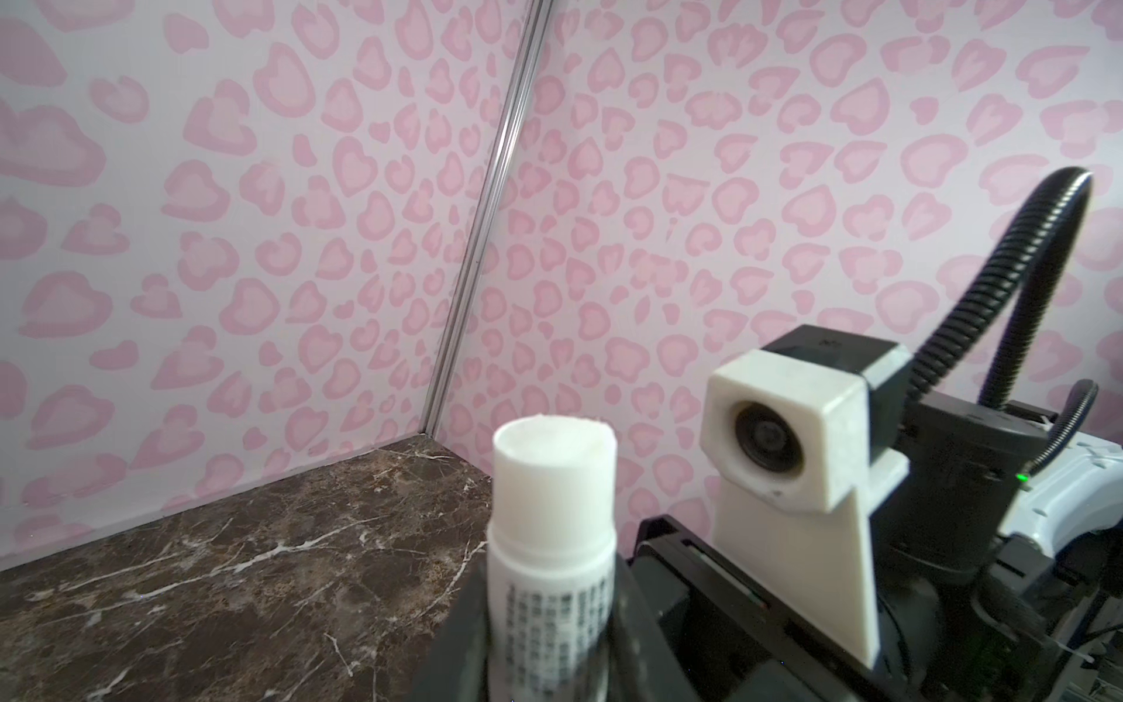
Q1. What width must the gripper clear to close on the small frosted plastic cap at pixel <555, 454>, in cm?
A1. about 2.2 centimeters

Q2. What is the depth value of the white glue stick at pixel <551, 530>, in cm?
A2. about 6.8 centimeters

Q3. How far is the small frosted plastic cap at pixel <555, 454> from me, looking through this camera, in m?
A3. about 0.069 meters

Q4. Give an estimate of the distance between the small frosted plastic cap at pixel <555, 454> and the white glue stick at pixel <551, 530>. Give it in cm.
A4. about 1.2 centimeters

